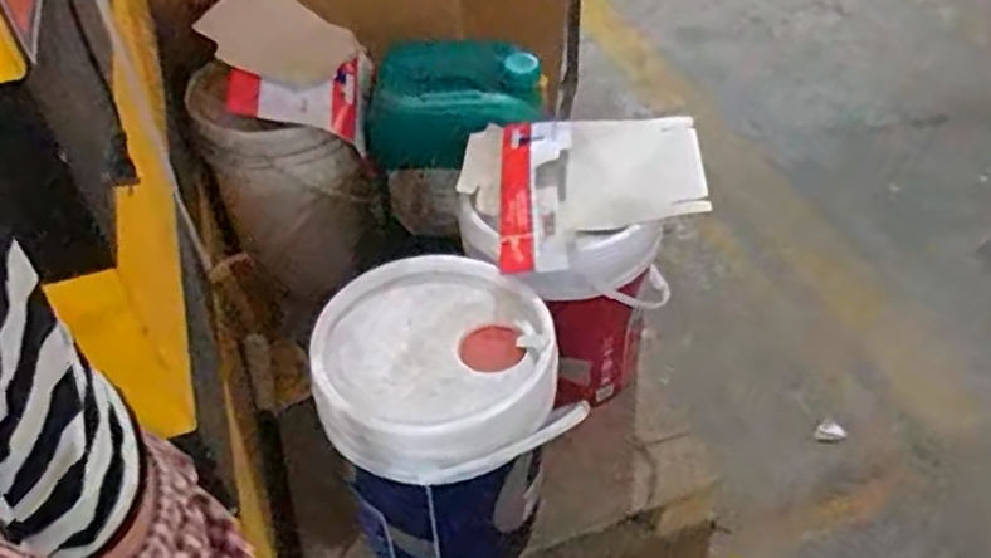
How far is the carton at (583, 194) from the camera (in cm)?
124.4
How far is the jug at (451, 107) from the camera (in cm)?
145.2
